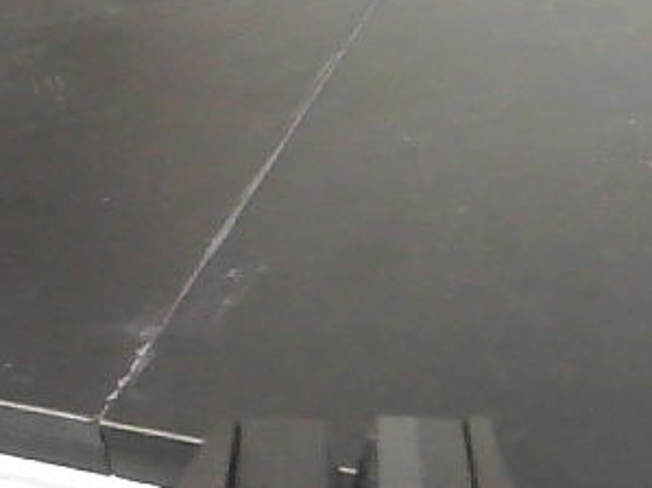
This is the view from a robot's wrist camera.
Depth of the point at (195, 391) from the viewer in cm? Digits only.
33.3
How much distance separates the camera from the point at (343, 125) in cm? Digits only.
44.6
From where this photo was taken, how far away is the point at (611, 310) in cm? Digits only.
33.9
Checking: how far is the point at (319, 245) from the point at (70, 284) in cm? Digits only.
8.7
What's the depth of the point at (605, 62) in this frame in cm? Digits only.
46.7
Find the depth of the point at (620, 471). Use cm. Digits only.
29.2
